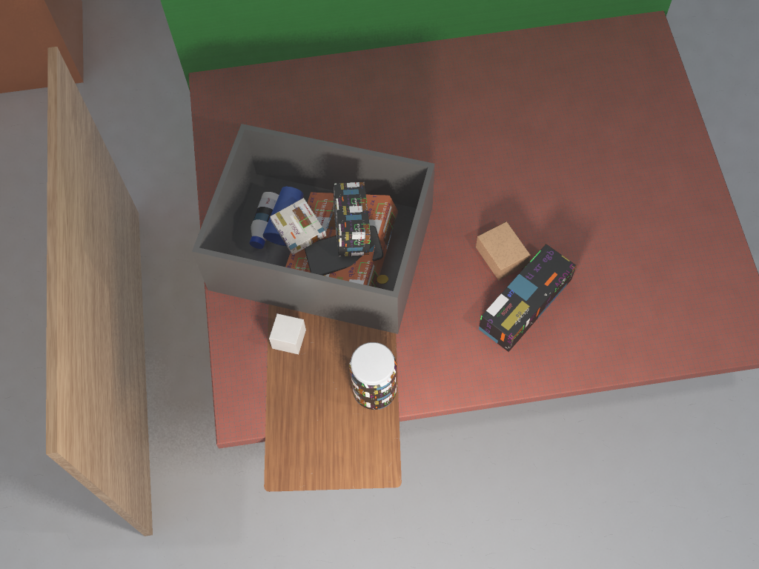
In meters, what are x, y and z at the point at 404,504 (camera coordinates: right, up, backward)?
(0.061, -0.543, -2.366)

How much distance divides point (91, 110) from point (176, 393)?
97.0 centimetres

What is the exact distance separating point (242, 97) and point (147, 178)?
0.731 m

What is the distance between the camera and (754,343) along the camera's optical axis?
6.196 ft

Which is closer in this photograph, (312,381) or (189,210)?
(312,381)

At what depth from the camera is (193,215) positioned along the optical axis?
8.988 ft

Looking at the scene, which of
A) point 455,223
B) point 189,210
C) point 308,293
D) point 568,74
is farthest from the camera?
point 189,210

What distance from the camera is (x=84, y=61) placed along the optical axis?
299.1 cm

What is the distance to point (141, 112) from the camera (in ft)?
9.517

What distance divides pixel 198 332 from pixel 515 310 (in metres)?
1.044

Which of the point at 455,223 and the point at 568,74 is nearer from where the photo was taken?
the point at 455,223

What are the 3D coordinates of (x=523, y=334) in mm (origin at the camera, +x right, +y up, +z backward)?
(285, -99, -1903)

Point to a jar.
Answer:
(373, 375)

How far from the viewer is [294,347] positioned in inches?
73.48

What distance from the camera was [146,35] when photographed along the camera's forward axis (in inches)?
119.36

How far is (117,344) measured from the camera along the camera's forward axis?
226.3 cm

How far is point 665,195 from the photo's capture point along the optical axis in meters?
2.039

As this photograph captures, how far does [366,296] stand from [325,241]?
0.165m
